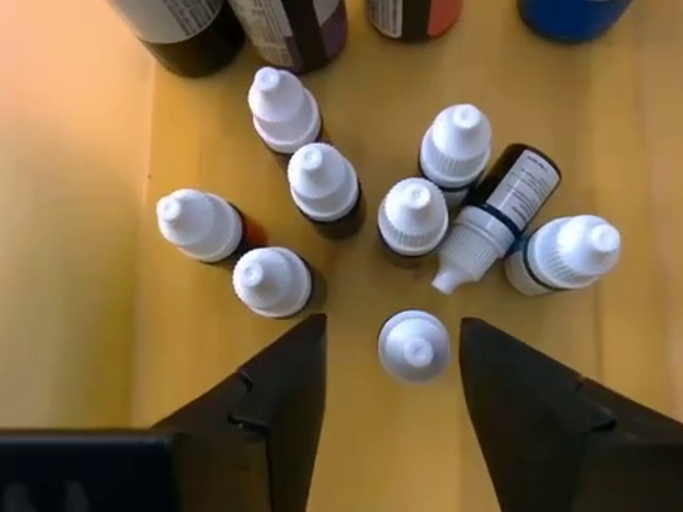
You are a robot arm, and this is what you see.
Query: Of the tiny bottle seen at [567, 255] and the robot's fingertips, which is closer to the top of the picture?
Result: the tiny bottle seen at [567, 255]
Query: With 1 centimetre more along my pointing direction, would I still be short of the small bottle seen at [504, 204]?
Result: yes
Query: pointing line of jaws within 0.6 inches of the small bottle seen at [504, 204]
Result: no
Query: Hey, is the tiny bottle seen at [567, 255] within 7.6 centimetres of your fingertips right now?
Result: yes
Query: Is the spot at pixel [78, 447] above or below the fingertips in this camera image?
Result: below
